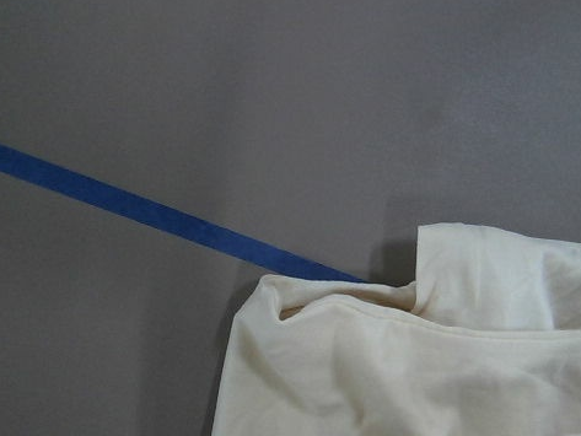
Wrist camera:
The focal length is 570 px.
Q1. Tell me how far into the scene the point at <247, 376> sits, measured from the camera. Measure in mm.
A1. 228 millimetres.

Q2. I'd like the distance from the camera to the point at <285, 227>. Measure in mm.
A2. Depth: 246 millimetres.

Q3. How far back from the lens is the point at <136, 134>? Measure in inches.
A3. Roughly 9.3 inches from the viewpoint.

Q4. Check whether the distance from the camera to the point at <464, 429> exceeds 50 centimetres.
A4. no

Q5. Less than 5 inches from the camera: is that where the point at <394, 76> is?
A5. no

